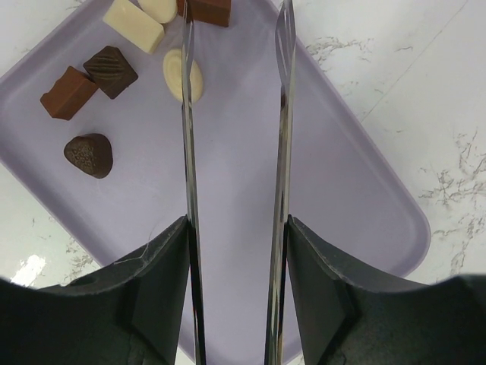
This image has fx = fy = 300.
* **gripper approach distance the lilac tray at (x=346, y=193):** 6.5 cm
* **the lilac tray at (x=346, y=193) horizontal side vs hand:** right
